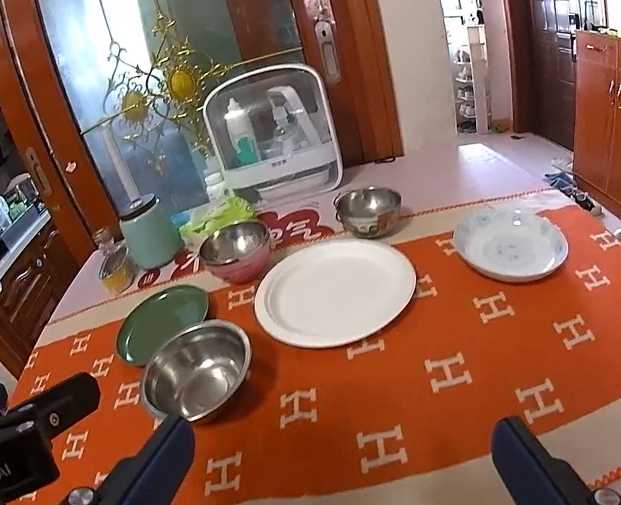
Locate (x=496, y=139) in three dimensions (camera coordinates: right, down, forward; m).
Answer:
(1.612, -1.071, 2.923)

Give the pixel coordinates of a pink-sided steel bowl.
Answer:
(236, 249)

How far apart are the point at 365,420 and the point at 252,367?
16.9cm

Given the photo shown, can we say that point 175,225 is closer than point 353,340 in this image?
No

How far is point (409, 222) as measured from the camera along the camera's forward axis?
0.647 m

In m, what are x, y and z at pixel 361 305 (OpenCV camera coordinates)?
(0.069, 0.072, 0.496)

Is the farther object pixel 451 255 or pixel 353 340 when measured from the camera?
pixel 451 255

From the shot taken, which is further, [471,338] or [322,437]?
[471,338]

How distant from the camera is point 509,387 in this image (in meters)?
0.333

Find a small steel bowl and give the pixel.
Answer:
(368,210)

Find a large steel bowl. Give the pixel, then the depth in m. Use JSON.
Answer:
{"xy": [197, 368], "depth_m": 0.463}

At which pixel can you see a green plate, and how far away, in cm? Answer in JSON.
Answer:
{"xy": [163, 313], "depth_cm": 59.4}

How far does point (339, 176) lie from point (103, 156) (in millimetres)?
626

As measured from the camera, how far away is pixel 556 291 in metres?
0.423

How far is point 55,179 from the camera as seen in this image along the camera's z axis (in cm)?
87.8

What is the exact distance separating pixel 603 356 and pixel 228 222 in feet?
2.173

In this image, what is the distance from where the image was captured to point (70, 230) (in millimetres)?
965

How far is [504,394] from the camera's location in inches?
12.92

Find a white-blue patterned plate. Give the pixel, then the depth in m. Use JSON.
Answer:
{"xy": [511, 243], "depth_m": 0.520}

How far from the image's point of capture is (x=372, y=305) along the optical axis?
49.0 centimetres

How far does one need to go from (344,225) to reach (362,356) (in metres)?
0.268

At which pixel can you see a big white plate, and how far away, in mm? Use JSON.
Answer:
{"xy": [334, 291], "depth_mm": 534}

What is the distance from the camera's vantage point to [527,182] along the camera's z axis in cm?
68.2
